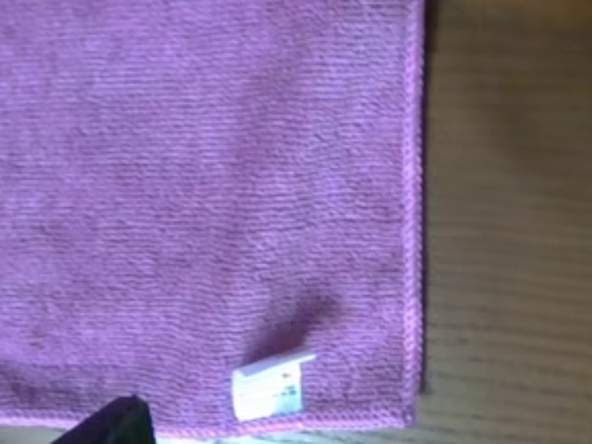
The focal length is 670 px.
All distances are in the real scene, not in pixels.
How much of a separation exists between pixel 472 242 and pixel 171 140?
0.305 feet

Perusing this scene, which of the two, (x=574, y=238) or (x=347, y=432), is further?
(x=347, y=432)

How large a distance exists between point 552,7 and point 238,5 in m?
0.088

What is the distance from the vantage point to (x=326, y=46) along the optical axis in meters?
0.186

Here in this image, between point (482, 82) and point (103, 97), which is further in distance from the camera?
point (103, 97)

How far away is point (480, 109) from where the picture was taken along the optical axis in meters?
0.180

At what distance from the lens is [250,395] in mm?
202

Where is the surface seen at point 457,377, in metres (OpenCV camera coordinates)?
(0.048, 0.046, 0.192)

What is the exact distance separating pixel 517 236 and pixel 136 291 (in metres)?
0.114

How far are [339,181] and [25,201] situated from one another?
0.097m

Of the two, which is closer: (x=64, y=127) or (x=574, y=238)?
(x=574, y=238)

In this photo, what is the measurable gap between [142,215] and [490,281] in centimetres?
10.5

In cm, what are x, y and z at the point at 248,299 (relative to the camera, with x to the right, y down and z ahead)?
(-1.3, 2.3, 20.1)

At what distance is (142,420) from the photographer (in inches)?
3.72

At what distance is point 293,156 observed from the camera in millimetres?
193

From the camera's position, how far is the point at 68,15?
0.203 meters

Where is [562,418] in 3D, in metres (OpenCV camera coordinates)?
(0.077, 0.057, 0.186)

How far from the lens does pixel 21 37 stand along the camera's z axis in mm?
207

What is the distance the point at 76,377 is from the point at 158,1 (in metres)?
0.116

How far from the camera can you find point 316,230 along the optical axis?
0.194 meters

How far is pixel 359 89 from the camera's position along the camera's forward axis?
185mm
